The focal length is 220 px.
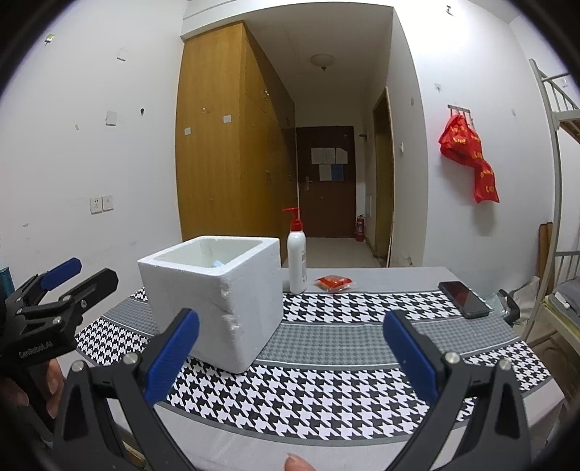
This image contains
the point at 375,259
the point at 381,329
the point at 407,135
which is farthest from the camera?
the point at 375,259

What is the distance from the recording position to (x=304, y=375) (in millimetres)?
277

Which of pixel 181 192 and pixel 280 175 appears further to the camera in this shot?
pixel 280 175

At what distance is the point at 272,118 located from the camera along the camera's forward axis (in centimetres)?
222.1

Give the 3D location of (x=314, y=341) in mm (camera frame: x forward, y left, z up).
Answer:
(352, -41, -161)

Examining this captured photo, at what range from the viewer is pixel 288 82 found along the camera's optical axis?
2647mm

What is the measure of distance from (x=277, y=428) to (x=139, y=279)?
1.441 m

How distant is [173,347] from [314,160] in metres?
4.038

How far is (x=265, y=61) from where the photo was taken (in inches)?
71.25

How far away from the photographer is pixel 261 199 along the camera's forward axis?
1986 mm

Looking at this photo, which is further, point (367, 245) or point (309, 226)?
point (309, 226)

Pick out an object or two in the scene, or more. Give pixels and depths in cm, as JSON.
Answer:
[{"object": "dark phone", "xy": [464, 299], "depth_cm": 38.7}, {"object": "table", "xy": [381, 275], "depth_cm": 59.1}, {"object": "small red packet", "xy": [334, 282], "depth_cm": 52.6}, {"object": "white pump bottle", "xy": [296, 263], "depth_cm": 50.0}]

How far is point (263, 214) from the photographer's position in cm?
204.6

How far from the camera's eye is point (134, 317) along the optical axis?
40.5 centimetres

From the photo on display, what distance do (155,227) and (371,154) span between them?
292.2 centimetres

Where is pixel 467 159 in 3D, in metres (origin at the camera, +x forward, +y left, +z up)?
(0.998, -1.132, 0.557)

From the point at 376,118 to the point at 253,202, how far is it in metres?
2.005

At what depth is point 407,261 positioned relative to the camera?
1.630 m
